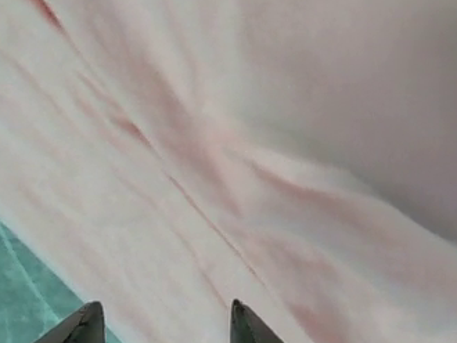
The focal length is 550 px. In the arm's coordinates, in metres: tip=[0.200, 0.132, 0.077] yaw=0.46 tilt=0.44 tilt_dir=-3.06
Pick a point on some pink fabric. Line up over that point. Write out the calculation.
Pink fabric: at (319, 122)
Where the gripper would land: (246, 185)
Gap right in the picture ≈ 0.021 m
Gap up in the picture ≈ 0.030 m
Picture right, in the arm's axes = (cos(yaw), sin(yaw)) = (cos(0.46), sin(0.46)) = (0.896, 0.444)
Picture up, in the arm's axes = (-sin(yaw), cos(yaw)) = (-0.444, 0.896)
Move = gap right · picture right + gap up · picture up = 0.021 · (0.896, 0.444) + 0.030 · (-0.444, 0.896) = (0.005, 0.036) m
Target = tip + move = (0.200, 0.132) + (0.005, 0.036) = (0.205, 0.168) m
Length of the move = √(0.005² + 0.036²) = 0.036 m
Lined up to begin with (within 0.02 m)? 0.036 ≥ 0.02, so no
